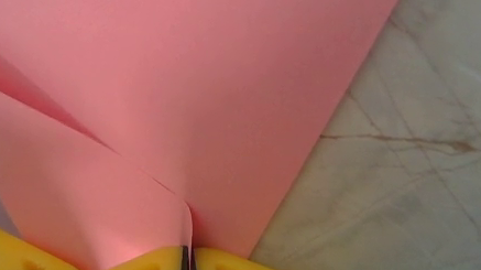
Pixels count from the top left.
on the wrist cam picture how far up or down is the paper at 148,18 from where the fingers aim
5.3 cm up.
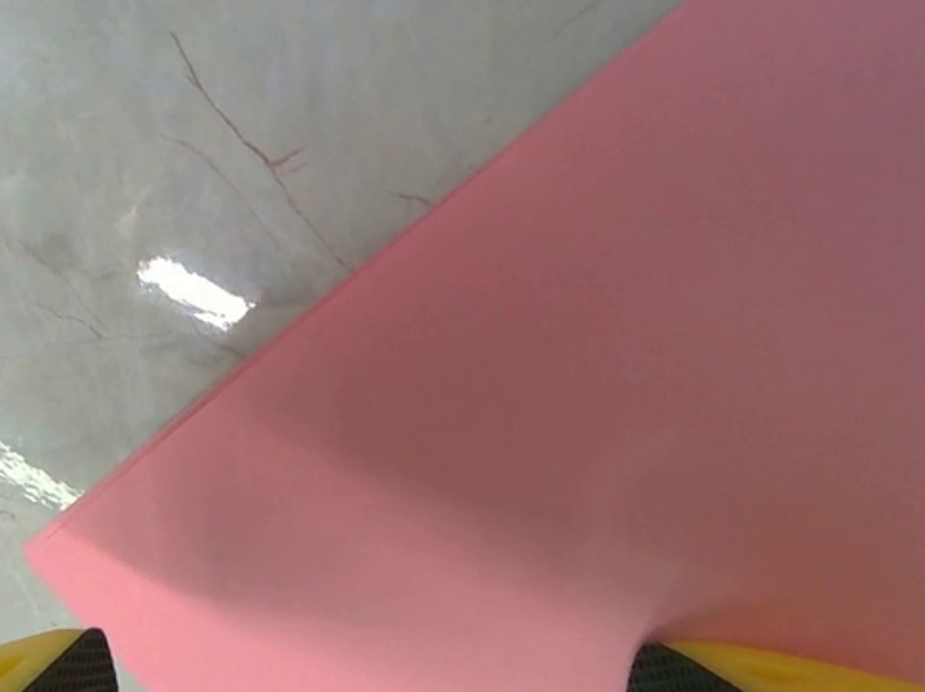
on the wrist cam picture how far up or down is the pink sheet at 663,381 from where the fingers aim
4.0 cm up.
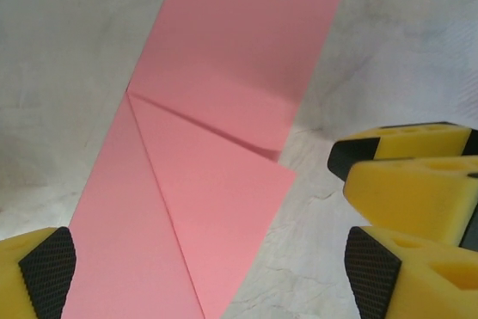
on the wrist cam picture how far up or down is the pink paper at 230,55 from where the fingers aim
3.1 cm up.
